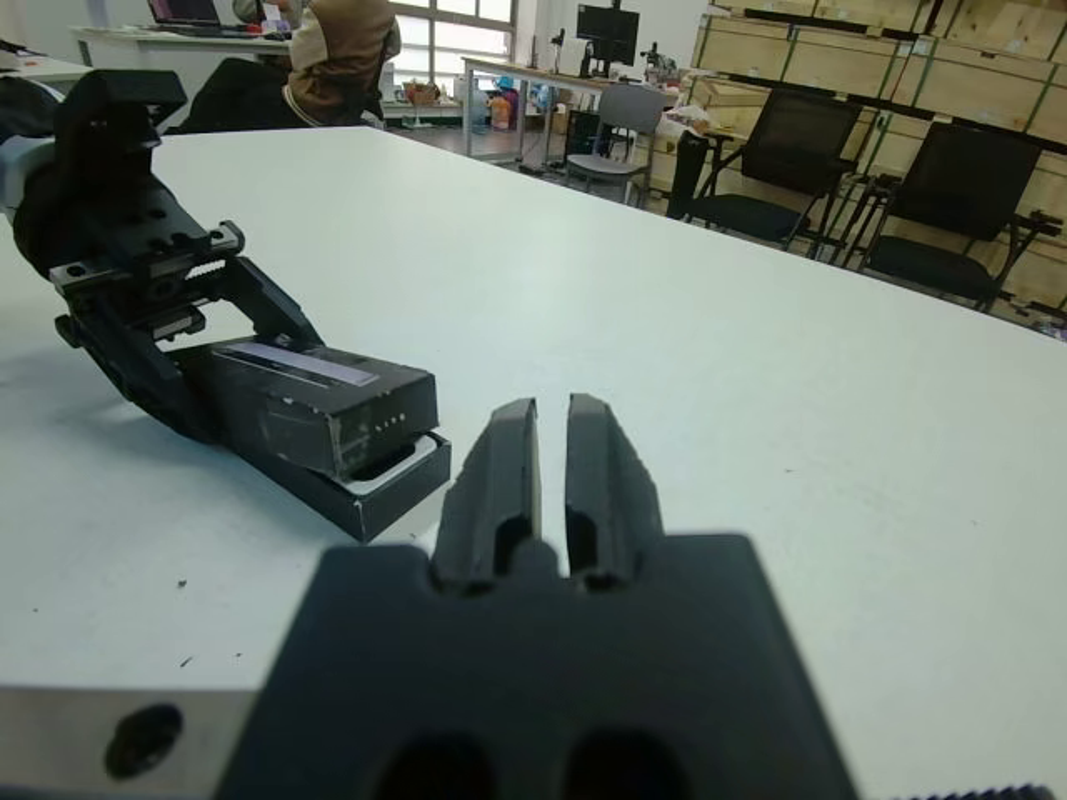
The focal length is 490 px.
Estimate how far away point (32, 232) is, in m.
0.205
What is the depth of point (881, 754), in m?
0.149
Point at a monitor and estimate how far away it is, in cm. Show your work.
Pixel: (609, 29)
Edge pixels: (577, 31), (635, 39)
Span in the image = sqrt((635 - 577)^2 + (39 - 31)^2) = 59 px
Actual span ≈ 41.8 cm
Depth = focal length * actual span / span in the image = 490 * 41.8 / 59 = 347.2 cm
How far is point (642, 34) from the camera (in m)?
3.541
